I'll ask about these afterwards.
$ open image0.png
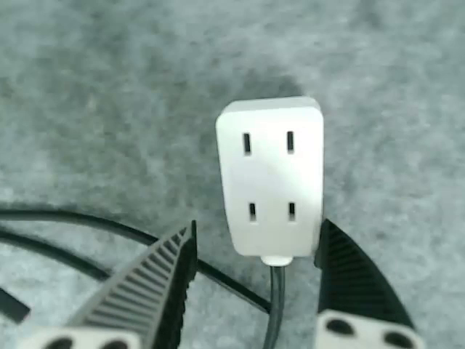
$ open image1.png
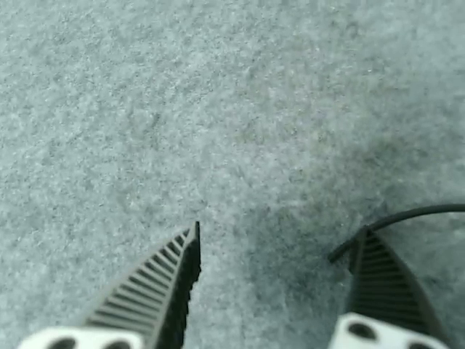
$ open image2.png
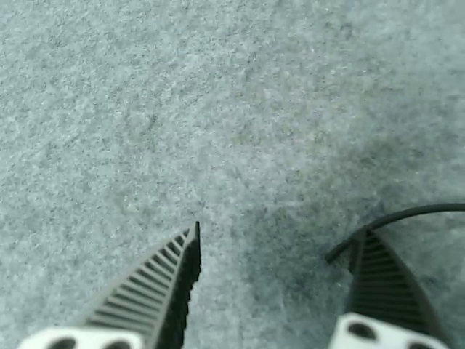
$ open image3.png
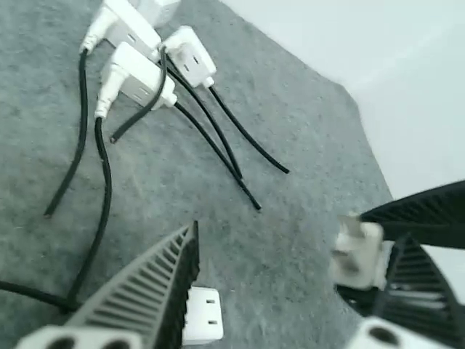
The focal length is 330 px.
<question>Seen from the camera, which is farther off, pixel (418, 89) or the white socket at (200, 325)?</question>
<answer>Pixel (418, 89)</answer>
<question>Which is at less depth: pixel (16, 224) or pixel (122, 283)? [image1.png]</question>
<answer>Pixel (122, 283)</answer>
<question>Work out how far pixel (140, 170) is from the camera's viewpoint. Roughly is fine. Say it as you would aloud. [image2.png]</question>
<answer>One hundred eighty-eight millimetres</answer>
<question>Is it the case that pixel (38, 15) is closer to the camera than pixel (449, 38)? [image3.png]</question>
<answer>Yes</answer>
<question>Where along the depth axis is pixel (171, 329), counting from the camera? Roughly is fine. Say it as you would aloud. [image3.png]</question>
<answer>Eighty-two millimetres</answer>
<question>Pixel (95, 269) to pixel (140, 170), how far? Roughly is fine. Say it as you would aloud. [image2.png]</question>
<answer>Fifty-nine millimetres</answer>
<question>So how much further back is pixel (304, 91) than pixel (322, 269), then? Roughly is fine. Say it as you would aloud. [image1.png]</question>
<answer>Thirty millimetres</answer>
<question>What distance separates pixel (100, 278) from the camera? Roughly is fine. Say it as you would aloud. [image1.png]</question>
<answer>One hundred seventy-four millimetres</answer>
